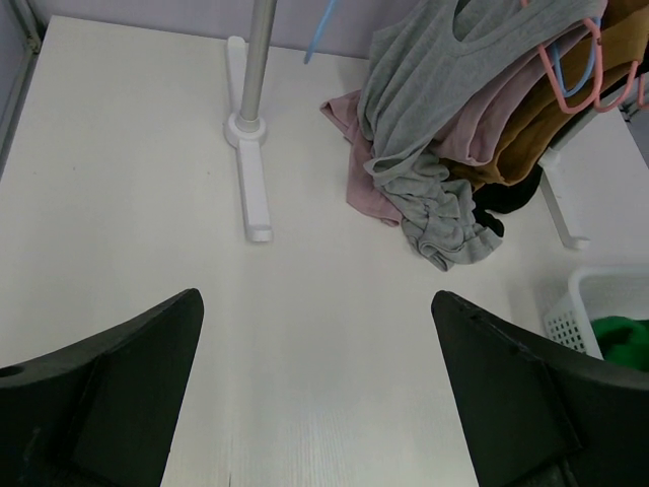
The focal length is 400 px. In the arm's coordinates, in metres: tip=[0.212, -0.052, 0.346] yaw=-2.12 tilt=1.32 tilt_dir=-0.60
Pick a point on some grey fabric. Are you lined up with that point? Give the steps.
Grey fabric: pixel (436, 58)
Going straight down, the gripper lands at: (254, 391)
Gap right in the image ~ 0.170 m
Gap up in the image ~ 0.368 m
Image right, in the arm's axes = (cos(yaw), sin(yaw)) = (cos(-2.12), sin(-2.12)) = (-0.522, -0.853)
Image up, in the arm's axes = (-sin(yaw), cos(yaw)) = (0.853, -0.522)
Move = gap right * image right + gap up * image up = 0.170 * (-0.522, -0.853) + 0.368 * (0.853, -0.522) = (0.225, -0.337) m
Goal = tip + move = (0.212, -0.052) + (0.225, -0.337) = (0.437, -0.389) m
Length of the move = sqrt(0.225**2 + (-0.337)**2) = 0.405 m
Lined up (within 0.02 m)? 0.405 >= 0.02, so no
